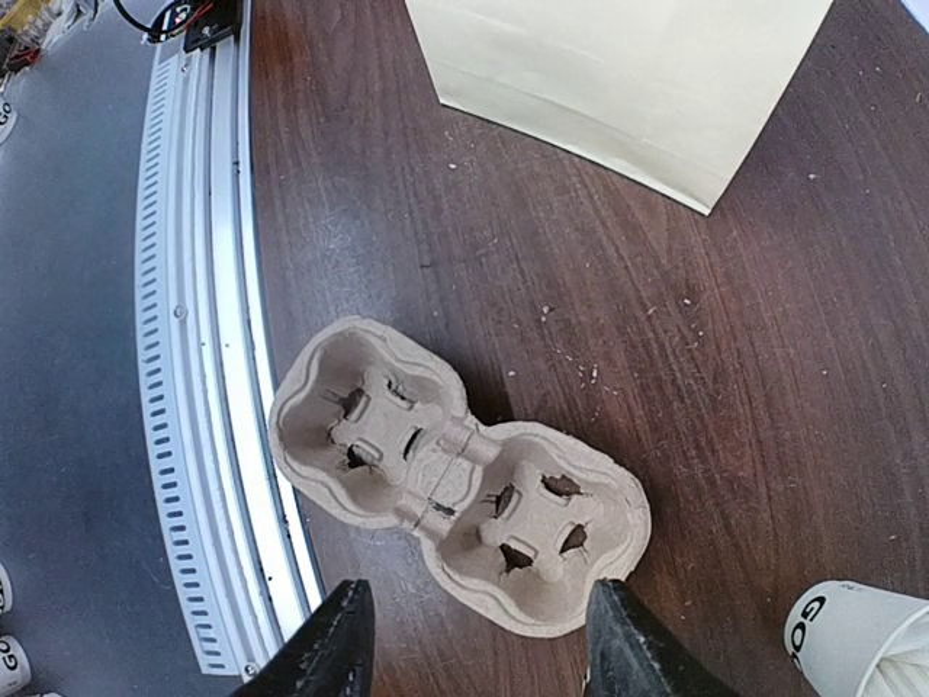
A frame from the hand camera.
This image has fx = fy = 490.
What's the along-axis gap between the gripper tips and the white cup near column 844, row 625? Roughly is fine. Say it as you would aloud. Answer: four centimetres
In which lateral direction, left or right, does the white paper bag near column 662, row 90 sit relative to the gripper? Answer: right
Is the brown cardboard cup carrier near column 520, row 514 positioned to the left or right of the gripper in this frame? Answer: right
